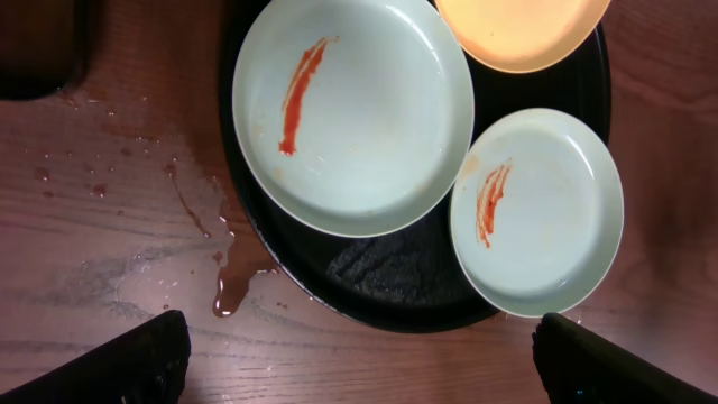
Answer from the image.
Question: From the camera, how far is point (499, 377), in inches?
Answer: About 14.9in.

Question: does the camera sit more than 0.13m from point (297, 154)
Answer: Yes.

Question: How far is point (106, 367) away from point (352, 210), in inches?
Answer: About 8.7in.

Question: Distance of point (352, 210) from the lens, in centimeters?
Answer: About 28.2cm.

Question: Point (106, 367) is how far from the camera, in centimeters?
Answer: About 6.7cm.

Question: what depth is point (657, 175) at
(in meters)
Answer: About 0.433m.

